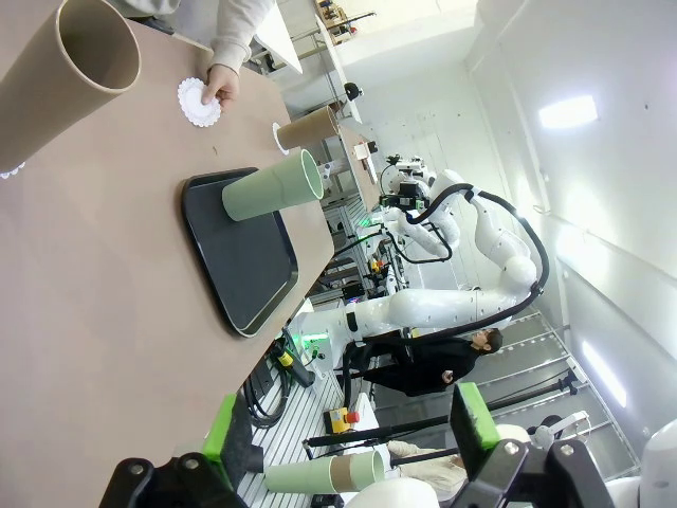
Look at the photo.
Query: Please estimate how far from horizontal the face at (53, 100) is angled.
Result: Roughly 85°
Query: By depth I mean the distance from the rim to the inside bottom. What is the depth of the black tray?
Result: Roughly 1.1 cm
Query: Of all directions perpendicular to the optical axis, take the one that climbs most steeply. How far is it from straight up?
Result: Roughly 14°
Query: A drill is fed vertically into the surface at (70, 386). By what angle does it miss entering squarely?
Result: Roughly 0°
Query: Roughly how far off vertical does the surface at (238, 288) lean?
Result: Roughly 89°
